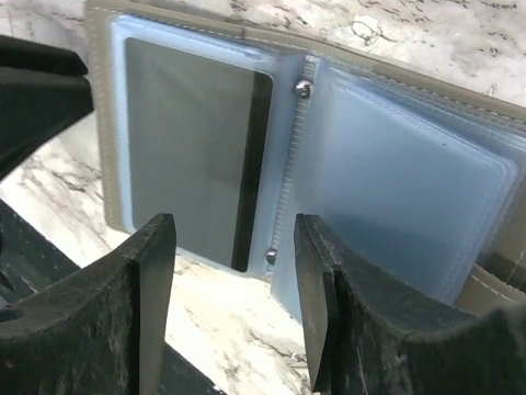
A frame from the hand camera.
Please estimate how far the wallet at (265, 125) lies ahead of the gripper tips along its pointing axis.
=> approximately 25 millimetres
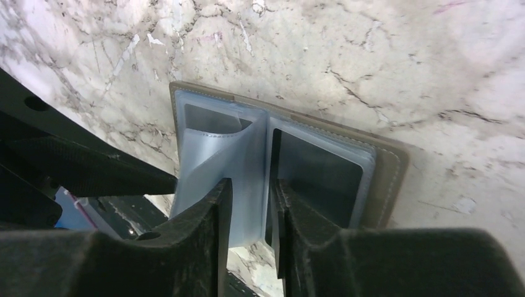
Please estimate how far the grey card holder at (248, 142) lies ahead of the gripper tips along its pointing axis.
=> approximately 16 millimetres
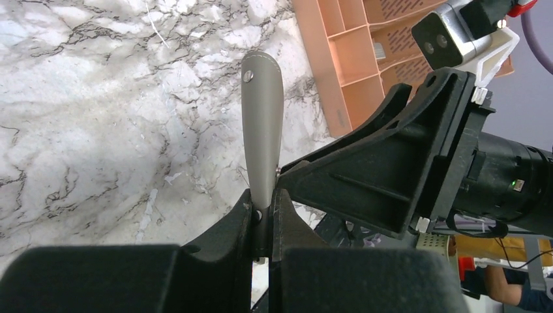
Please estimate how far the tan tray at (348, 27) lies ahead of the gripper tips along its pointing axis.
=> approximately 390 millimetres
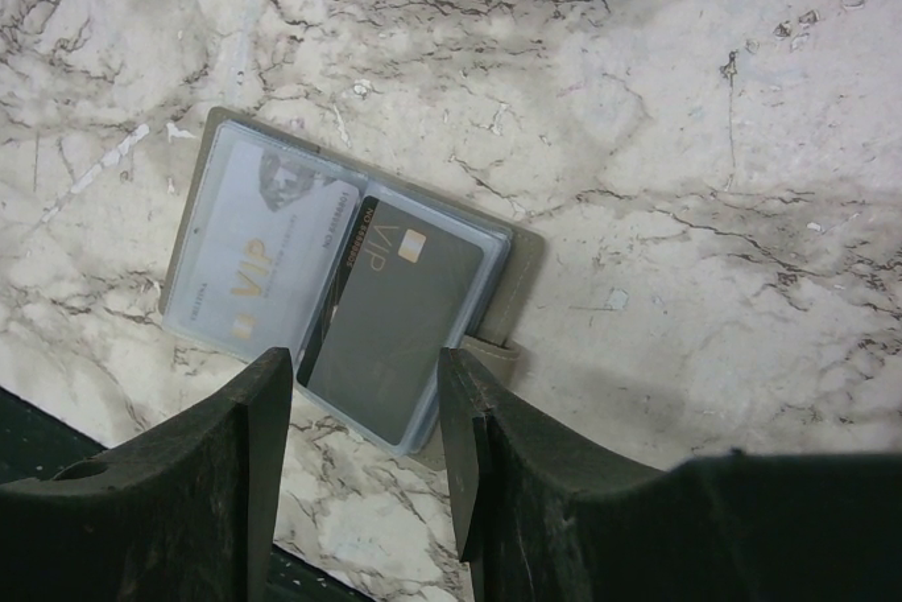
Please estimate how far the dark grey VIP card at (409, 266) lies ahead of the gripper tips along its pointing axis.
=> approximately 64 millimetres
